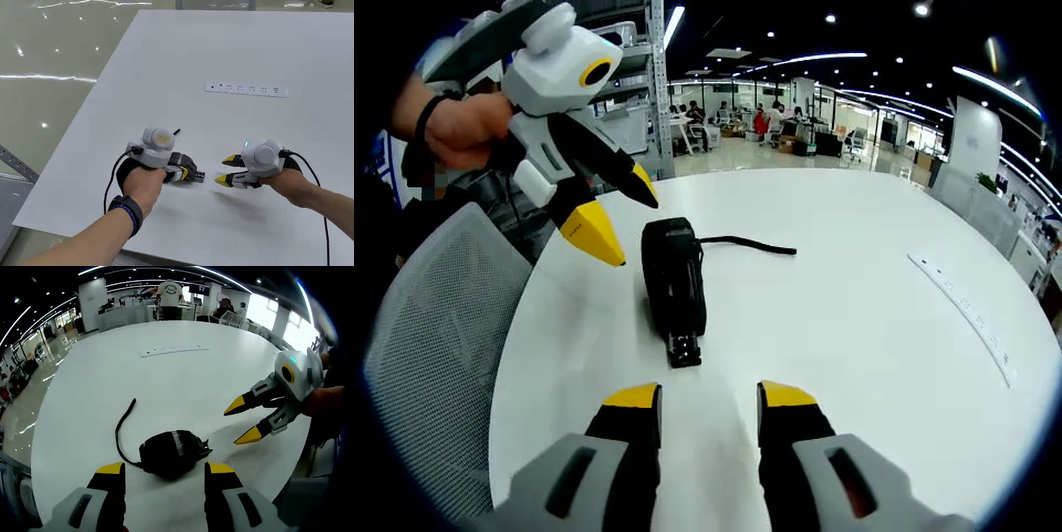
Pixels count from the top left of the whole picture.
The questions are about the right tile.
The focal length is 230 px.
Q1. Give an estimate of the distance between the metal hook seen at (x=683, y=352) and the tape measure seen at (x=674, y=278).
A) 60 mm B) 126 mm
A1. A

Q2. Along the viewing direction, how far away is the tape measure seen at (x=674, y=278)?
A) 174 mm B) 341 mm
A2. A

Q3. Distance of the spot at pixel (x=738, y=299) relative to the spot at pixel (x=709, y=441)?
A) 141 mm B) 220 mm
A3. A

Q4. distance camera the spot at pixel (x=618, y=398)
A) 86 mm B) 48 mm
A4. A

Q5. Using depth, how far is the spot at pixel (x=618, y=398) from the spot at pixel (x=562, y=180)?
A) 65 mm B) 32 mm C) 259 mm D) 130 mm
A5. D

